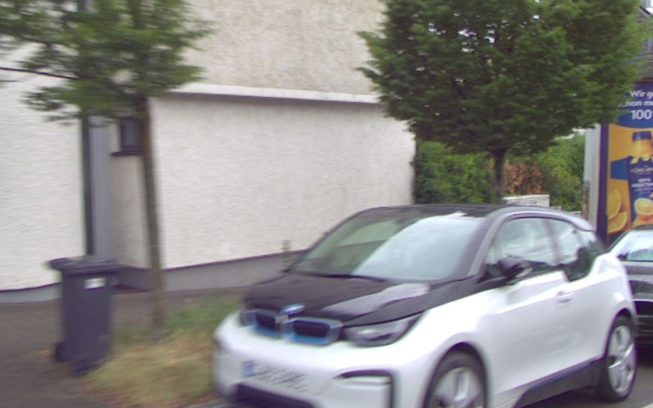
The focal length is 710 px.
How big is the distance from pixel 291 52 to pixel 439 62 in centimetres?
320

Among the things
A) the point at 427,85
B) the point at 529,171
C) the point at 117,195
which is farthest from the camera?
the point at 529,171

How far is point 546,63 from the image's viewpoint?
937 centimetres

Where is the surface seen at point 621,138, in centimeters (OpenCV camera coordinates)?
(501, -108, 1330)

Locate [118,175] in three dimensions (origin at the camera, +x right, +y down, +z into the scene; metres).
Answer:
(-3.28, -0.43, 10.84)

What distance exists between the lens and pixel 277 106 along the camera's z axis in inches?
473

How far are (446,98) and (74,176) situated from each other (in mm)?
5431

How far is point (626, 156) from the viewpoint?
13277 mm

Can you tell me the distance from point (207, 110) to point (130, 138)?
4.55ft

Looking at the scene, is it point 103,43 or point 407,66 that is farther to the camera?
point 407,66

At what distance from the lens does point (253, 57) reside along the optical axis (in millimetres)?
11218

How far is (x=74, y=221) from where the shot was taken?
9455 millimetres

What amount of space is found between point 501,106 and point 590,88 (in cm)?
140

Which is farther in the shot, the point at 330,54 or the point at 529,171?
the point at 529,171

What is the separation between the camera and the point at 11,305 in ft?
27.3

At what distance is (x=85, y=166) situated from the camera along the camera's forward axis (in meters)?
10.6

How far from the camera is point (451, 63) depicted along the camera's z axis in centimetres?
965

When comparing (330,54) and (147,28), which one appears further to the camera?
(330,54)

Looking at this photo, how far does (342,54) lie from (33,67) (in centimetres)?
811

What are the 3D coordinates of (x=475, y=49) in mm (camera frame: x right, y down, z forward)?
(1867, -1911, 9574)

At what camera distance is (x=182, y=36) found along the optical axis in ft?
16.2

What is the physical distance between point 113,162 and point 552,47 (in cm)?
641

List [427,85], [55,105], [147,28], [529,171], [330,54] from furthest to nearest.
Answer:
[529,171]
[330,54]
[427,85]
[55,105]
[147,28]
